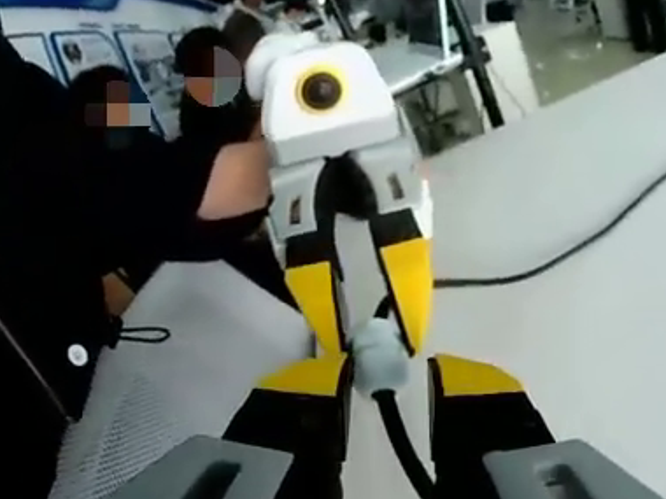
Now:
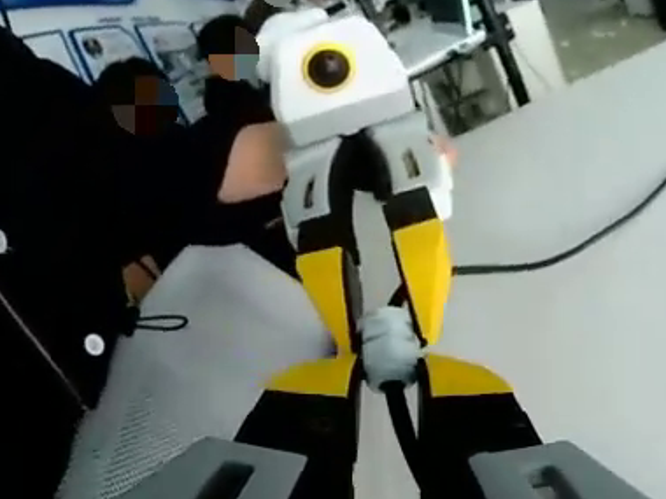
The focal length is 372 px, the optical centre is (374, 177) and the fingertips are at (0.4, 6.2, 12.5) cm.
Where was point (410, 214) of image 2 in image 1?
[397, 233]
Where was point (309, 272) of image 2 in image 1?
[298, 285]
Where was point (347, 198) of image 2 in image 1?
[330, 217]
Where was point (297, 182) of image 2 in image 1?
[282, 200]
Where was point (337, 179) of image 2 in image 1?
[321, 198]
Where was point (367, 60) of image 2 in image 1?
[358, 84]
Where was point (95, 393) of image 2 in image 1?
[79, 404]
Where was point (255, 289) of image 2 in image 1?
[235, 303]
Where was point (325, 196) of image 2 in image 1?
[311, 214]
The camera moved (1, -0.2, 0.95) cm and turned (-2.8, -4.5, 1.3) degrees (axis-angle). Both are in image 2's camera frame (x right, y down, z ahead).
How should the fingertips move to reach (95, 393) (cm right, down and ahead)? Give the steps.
Match in image 1: (79, 404)
Lens distortion: too large to triangulate
Depth by eye ~ 17.5 cm
Right of the camera ~ -19.9 cm
Down from the camera ~ 15.4 cm
Offset = (right, down, depth) - fingertips = (-19.9, 15.4, 17.5) - (0.4, 6.2, 12.5) = (-20.3, 9.2, 5.0) cm
Would the fingertips close on that exact spot? no
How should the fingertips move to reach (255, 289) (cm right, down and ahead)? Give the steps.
Match in image 1: (235, 303)
Lens distortion: too large to triangulate
Depth by eye ~ 35.7 cm
Right of the camera ~ -12.3 cm
Down from the camera ~ 11.5 cm
Offset = (right, down, depth) - fingertips = (-12.3, 11.5, 35.7) - (0.4, 6.2, 12.5) = (-12.7, 5.3, 23.2) cm
Would the fingertips close on that exact spot? no
